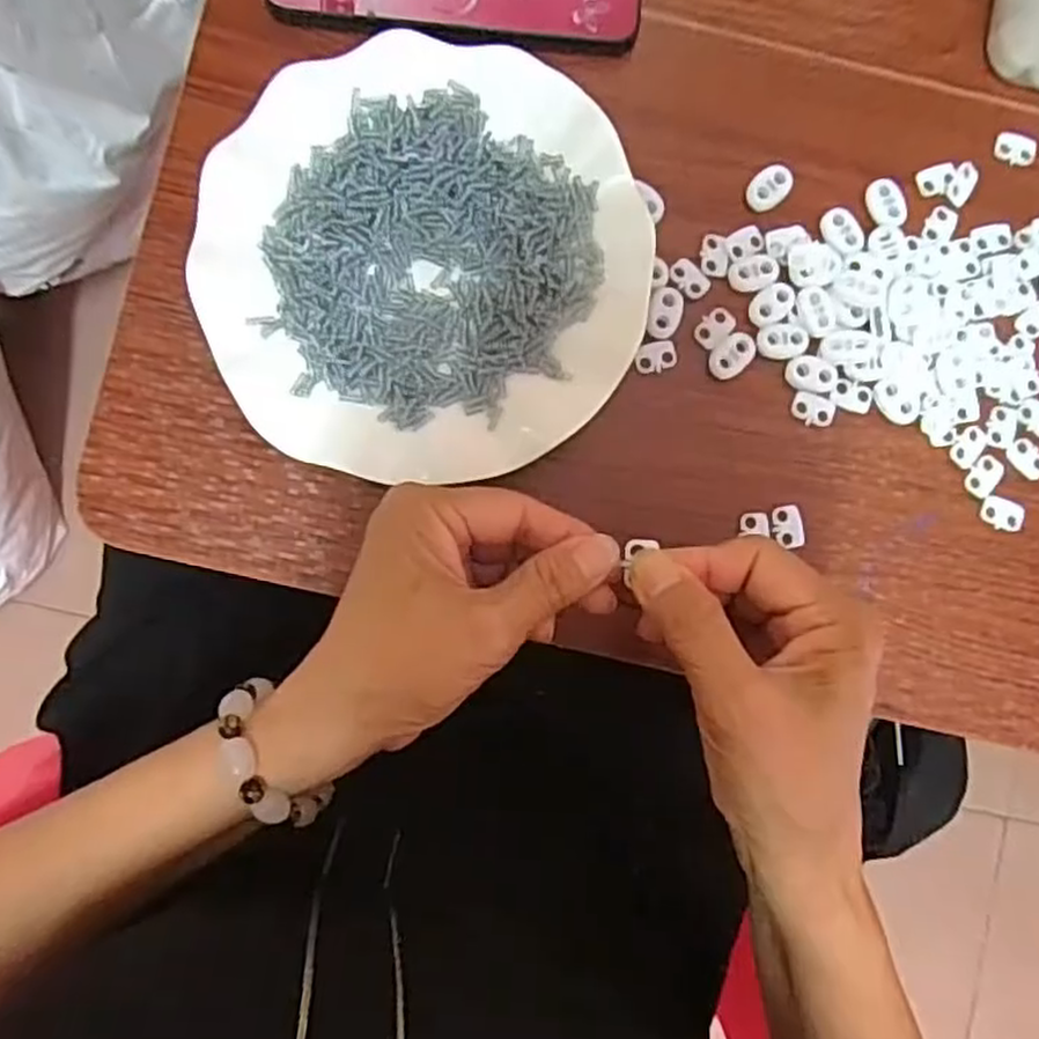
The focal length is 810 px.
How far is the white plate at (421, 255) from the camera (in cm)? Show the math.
Endpoints: (185, 258), (653, 255)
Actual size ≈ 19.8 cm
Size in pixels = √((653 - 185)² + (258 - 255)²) = 468 px
Distance = focal length · actual size / size in pixels = 810 · 19.8 / 468 = 34.3 cm
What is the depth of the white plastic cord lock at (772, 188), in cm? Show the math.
Endpoints: (788, 168), (749, 208)
Actual size ≈ 2.5 cm
Size in pixels = √((788 - 749)² + (208 - 168)²) = 56 px
Distance = focal length · actual size / size in pixels = 810 · 2.5 / 56 = 36.2 cm
